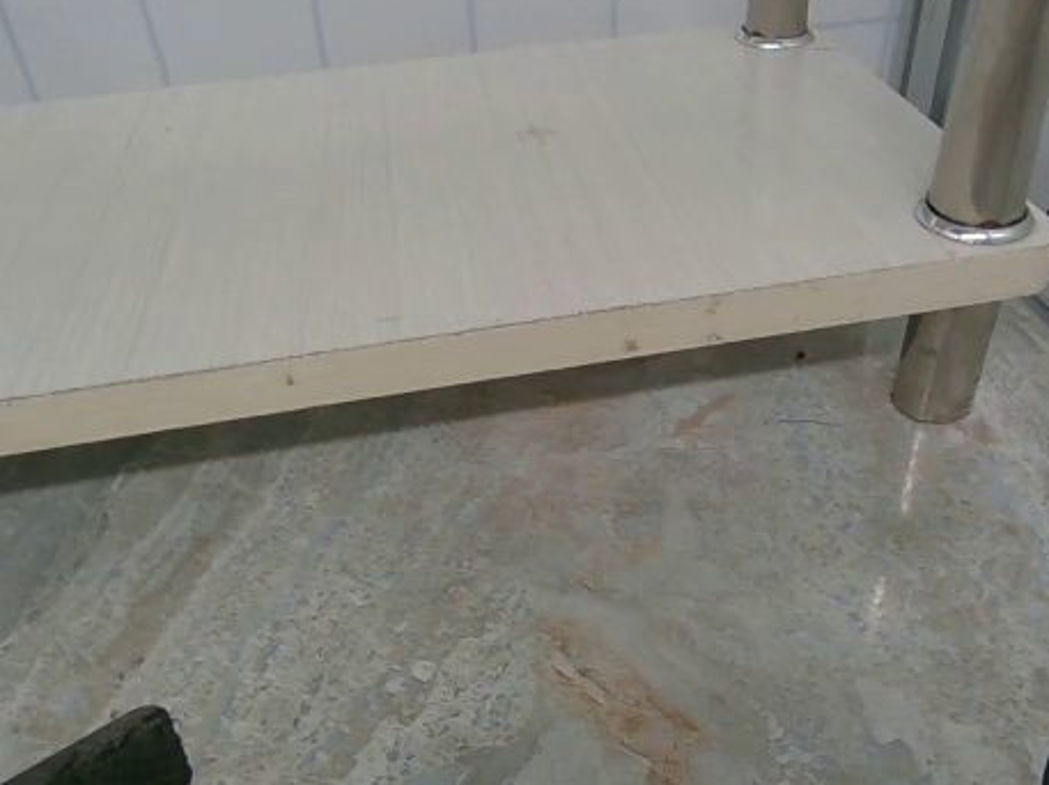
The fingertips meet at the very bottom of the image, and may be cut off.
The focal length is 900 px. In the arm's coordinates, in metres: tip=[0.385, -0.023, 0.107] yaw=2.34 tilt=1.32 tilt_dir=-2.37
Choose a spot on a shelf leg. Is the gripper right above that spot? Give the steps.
Shelf leg: pixel (1008, 63)
Where the gripper would land: below the picture
Gap right in the picture ≈ 0.098 m
Gap up in the picture ≈ 0.175 m
Picture right, in the arm's axes = (cos(yaw), sin(yaw)) = (cos(2.34), sin(2.34)) = (-0.696, 0.718)
Picture up, in the arm's axes = (-sin(yaw), cos(yaw)) = (-0.718, -0.696)
Move = gap right × picture right + gap up × picture up = 0.098 × (-0.696, 0.718) + 0.175 × (-0.718, -0.696) = (-0.194, -0.051) m
New position = tip + move = (0.385, -0.023) + (-0.194, -0.051) = (0.191, -0.074) m
Length of the move = √((-0.194)² + (-0.051)²) = 0.201 m
Lined up (within 0.02 m)? 0.201 ≥ 0.02, so no
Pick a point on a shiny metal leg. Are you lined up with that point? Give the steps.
Shiny metal leg: pixel (946, 343)
Where the gripper would land: below the picture
Gap right in the picture ≈ 0.098 m
Gap up in the picture ≈ 0.168 m
Picture right, in the arm's axes = (cos(yaw), sin(yaw)) = (cos(2.34), sin(2.34)) = (-0.696, 0.718)
Picture up, in the arm's axes = (-sin(yaw), cos(yaw)) = (-0.718, -0.696)
Move = gap right × picture right + gap up × picture up = 0.098 × (-0.696, 0.718) + 0.168 × (-0.718, -0.696) = (-0.189, -0.047) m
New position = tip + move = (0.385, -0.023) + (-0.189, -0.047) = (0.196, -0.070) m
Length of the move = √((-0.189)² + (-0.047)²) = 0.195 m
Lined up (within 0.02 m)? 0.195 ≥ 0.02, so no
